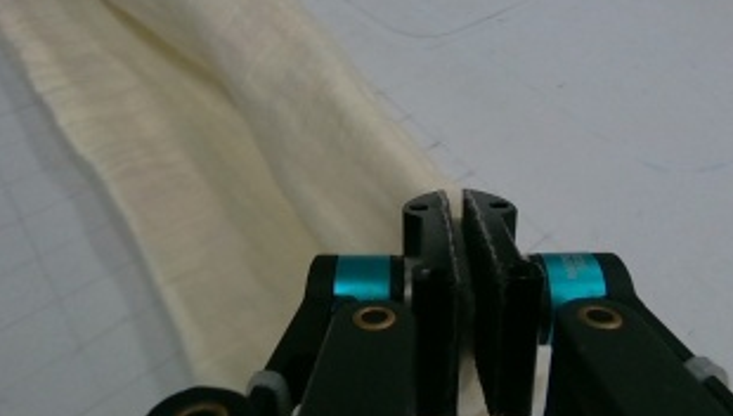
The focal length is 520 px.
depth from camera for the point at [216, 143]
20.6 centimetres or so.
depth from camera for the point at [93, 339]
15.8 centimetres or so.
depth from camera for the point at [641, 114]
22.3 centimetres or so.
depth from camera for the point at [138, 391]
14.8 centimetres or so.
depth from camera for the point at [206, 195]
19.2 centimetres or so.
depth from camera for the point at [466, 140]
21.2 centimetres or so.
